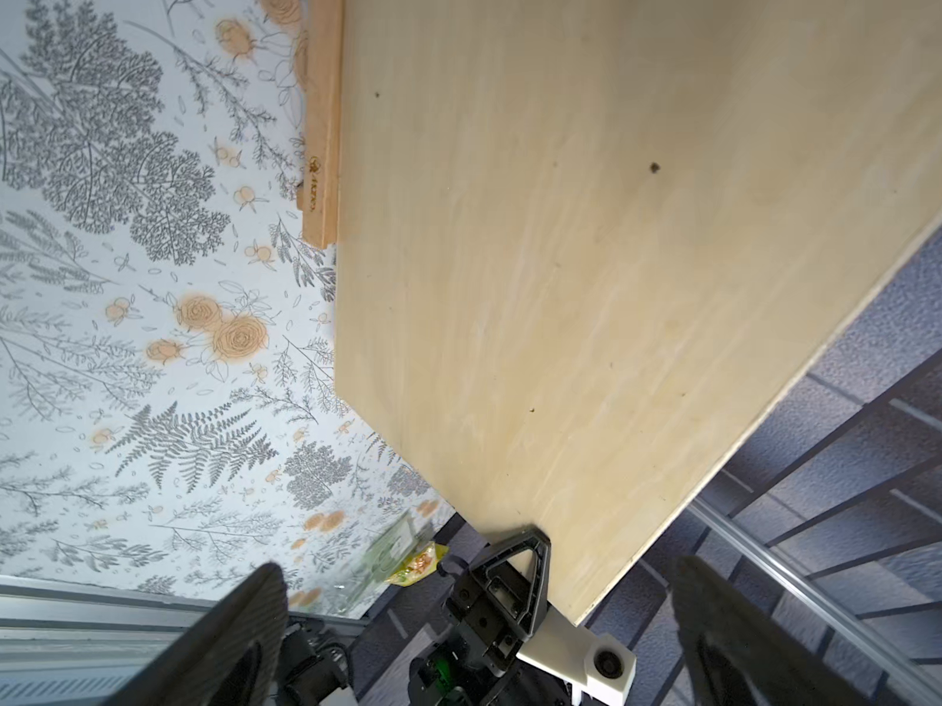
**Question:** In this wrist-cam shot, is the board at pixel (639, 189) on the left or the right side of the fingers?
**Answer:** Right.

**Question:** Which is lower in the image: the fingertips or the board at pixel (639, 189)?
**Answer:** The fingertips.

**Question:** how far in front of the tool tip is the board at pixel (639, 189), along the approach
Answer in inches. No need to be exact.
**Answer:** 5 inches.

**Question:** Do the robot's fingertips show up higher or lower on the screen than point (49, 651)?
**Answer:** Higher.

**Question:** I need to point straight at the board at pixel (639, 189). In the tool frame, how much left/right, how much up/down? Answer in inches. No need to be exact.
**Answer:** 3 inches to the right, then 3 inches up.

